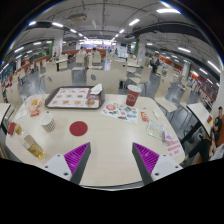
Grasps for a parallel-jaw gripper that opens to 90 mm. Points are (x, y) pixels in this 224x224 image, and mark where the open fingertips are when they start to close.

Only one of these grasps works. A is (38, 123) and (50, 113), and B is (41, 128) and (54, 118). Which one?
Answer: B

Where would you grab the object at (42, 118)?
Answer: [[41, 127], [55, 119]]

